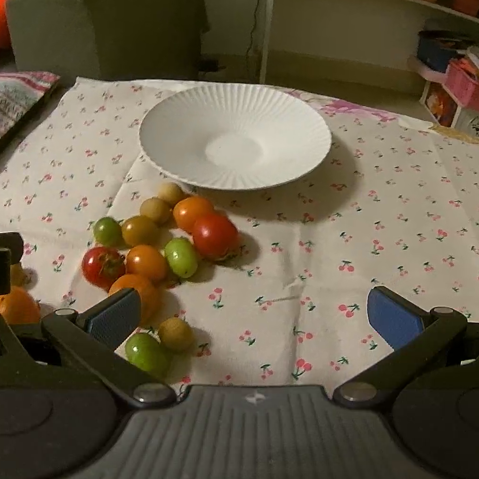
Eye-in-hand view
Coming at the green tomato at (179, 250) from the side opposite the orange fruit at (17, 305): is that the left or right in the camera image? Right.
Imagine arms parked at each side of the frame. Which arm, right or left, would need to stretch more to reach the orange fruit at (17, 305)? Right.
